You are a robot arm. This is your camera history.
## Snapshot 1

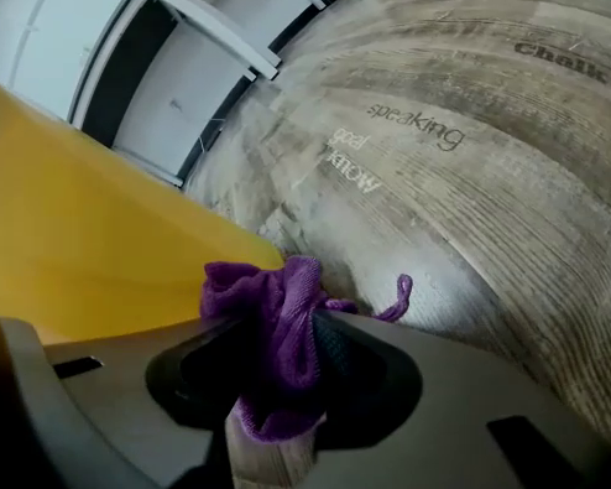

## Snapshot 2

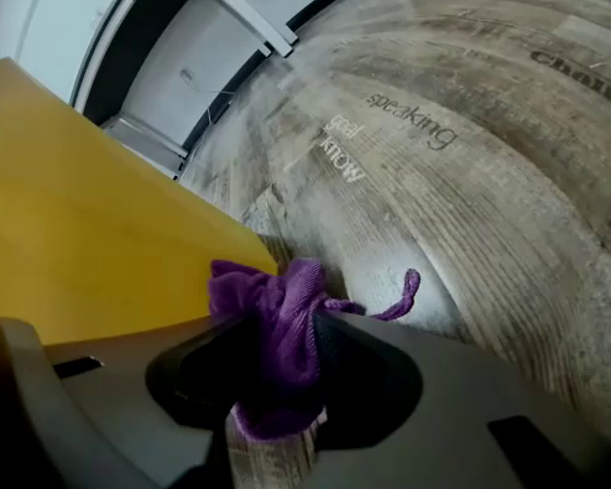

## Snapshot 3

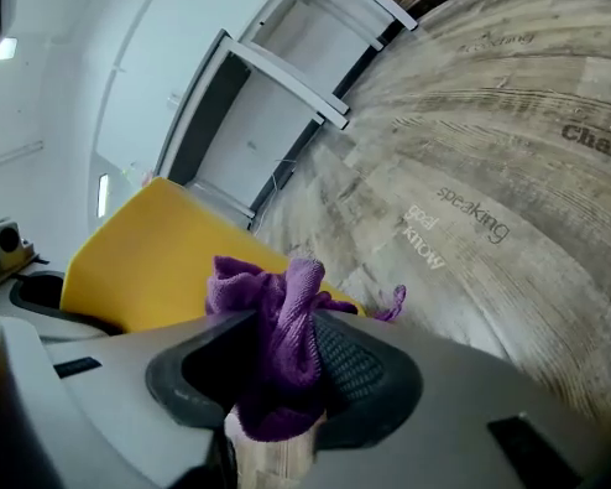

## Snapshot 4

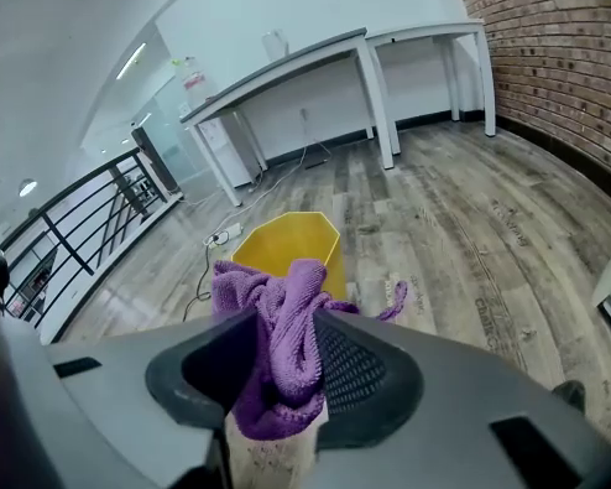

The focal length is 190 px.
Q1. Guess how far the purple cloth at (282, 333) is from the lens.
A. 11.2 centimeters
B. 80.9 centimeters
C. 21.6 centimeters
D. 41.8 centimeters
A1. A.

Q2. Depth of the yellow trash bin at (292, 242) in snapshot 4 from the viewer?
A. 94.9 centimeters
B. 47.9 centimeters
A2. B.

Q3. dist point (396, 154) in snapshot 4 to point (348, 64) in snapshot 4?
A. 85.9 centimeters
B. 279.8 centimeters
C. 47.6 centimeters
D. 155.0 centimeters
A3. A.

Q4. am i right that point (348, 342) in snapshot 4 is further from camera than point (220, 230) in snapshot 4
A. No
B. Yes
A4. A.

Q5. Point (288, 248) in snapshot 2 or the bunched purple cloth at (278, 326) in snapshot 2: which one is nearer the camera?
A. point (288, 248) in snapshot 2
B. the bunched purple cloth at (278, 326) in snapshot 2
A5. B.

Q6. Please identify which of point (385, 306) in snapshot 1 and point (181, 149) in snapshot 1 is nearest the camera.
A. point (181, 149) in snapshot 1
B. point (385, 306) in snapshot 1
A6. B.

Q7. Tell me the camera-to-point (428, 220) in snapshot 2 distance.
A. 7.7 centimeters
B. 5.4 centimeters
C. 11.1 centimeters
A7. C.

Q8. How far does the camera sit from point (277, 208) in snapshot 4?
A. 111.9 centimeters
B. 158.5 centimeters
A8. A.

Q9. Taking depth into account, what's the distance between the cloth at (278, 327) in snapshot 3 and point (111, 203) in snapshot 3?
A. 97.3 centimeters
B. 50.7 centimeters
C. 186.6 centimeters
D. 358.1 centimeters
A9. D.

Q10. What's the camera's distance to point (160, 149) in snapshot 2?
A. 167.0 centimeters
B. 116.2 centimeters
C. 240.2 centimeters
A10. B.

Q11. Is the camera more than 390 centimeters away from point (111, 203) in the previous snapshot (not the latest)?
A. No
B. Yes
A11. A.

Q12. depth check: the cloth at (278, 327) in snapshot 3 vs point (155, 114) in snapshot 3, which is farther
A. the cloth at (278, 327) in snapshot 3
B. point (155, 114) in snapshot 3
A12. B.

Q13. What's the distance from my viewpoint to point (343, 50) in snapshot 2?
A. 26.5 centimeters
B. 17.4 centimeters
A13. A.

